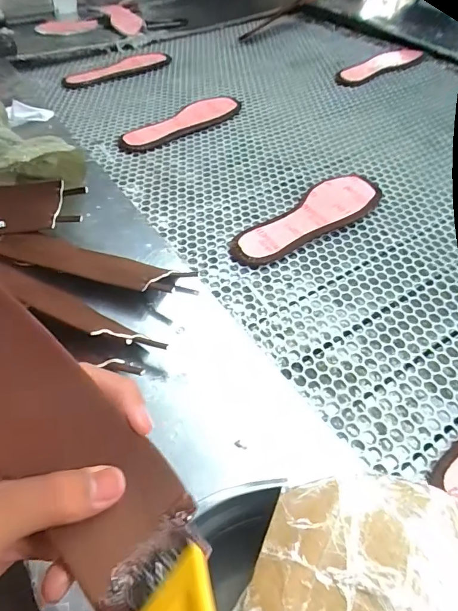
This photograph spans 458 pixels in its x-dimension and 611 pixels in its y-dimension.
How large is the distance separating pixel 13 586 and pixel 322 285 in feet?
1.414

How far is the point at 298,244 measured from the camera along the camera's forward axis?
0.533 m

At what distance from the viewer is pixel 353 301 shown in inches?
18.73

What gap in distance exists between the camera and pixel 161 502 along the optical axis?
202 millimetres

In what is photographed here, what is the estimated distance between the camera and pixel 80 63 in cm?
95.4

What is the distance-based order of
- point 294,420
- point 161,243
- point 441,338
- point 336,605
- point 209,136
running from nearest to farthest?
point 336,605, point 294,420, point 441,338, point 161,243, point 209,136

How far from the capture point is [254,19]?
3.861 feet

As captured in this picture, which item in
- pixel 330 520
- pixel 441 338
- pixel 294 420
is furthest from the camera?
pixel 441 338

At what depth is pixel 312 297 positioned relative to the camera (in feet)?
1.580

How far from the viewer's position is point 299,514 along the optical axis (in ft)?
0.802

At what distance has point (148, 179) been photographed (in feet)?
2.098

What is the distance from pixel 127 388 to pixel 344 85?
0.889 meters

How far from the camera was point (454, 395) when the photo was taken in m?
0.398

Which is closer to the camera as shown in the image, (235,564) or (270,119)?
(235,564)

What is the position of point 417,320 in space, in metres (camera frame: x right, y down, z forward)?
(0.210, 0.016, 0.457)

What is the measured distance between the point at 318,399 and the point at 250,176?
1.309 ft

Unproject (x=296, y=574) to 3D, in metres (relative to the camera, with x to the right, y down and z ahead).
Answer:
(0.036, 0.145, 0.221)

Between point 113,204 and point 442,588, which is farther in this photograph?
point 113,204

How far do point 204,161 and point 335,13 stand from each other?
2.763ft

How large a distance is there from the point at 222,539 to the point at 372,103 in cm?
85.3

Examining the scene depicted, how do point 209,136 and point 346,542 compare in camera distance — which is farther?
point 209,136

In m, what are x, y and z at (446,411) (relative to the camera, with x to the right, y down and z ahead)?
(0.206, 0.100, 0.388)

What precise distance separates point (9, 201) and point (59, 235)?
72 millimetres
